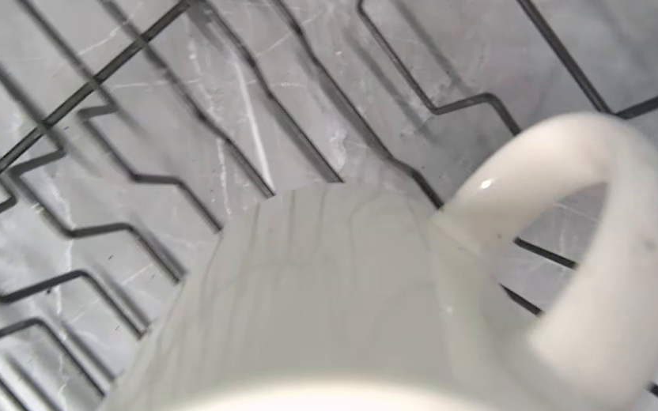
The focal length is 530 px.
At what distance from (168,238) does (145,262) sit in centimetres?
1.4

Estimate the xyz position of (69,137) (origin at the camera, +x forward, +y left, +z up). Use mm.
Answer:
(234, 113, 28)

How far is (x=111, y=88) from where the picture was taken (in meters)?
0.236

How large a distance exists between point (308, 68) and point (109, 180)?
0.101 meters

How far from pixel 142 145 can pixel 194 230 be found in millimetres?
42

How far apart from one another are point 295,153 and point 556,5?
0.480 ft

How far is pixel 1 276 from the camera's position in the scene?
0.233 metres

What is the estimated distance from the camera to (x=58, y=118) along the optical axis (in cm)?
23.3

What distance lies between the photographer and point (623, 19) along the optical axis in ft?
0.872

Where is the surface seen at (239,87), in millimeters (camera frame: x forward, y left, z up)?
(243, 40, 51)

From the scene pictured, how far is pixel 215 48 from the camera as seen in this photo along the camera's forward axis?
0.790 feet

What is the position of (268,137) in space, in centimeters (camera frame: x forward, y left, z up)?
(24.5, 2.7, 3.0)

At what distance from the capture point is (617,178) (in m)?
0.078

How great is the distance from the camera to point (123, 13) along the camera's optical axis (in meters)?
0.235

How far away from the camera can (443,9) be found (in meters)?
0.253

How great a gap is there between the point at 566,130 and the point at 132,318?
0.678 ft

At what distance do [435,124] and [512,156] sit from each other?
0.537 ft

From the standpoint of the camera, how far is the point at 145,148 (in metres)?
0.238
